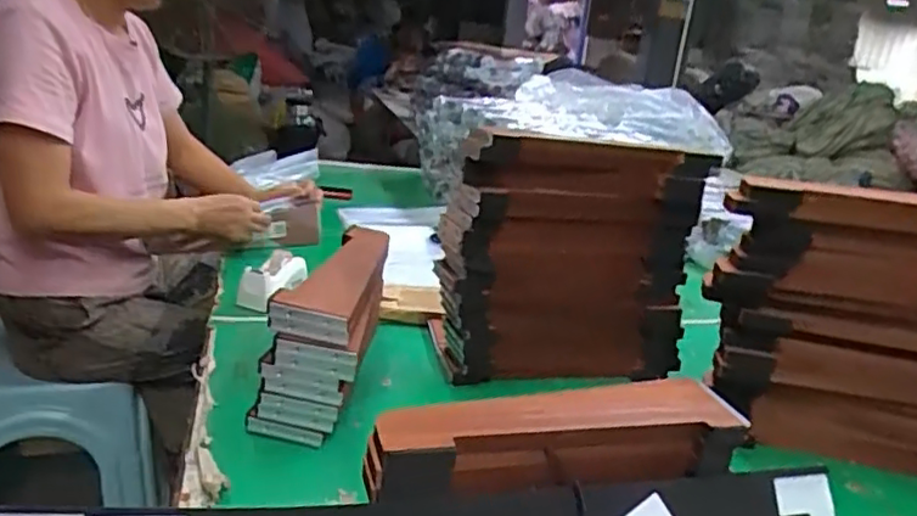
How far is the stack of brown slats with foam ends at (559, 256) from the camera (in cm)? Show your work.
Edges: (439, 224), (696, 224)
Real size ~ 31.6 cm
Apparent size = 696 - 439 = 257 px
Focal length ~ 710 px
Depth = focal length * real size / apparent size = 710 * 31.6 / 257 = 87.3 cm
